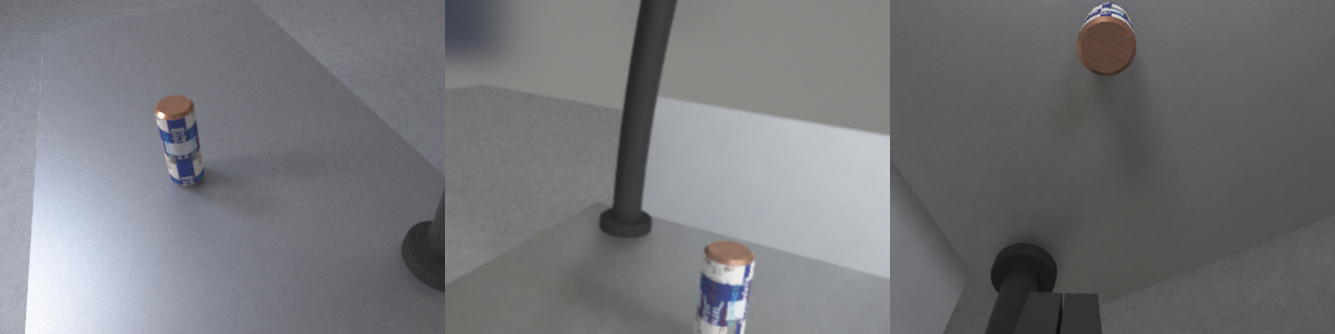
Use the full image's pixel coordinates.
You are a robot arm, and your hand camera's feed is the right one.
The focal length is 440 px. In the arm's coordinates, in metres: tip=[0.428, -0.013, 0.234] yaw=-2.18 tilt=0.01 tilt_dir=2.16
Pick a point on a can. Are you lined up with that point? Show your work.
Can: at (1107, 40)
Going straight down, the gripper lands at: (1099, 61)
Offset right in the image ≈ 0.007 m
Offset up in the image ≈ 0.018 m
Image right, in the arm's axes = (cos(yaw), sin(yaw)) = (cos(-2.18), sin(-2.18)) = (-0.572, -0.820)
Image up, in the arm's axes = (-sin(yaw), cos(yaw)) = (0.820, -0.572)
Move = offset right × image right + offset up × image up = 0.007 × (-0.572, -0.820) + 0.018 × (0.820, -0.572) = (0.011, -0.016) m
Goal = tip + move = (0.428, -0.013) + (0.011, -0.016) = (0.439, -0.029) m
Distance to move = √(0.011² + (-0.016)²) = 0.019 m
Lined up (within 0.02 m)? 0.019 < 0.02, so yes
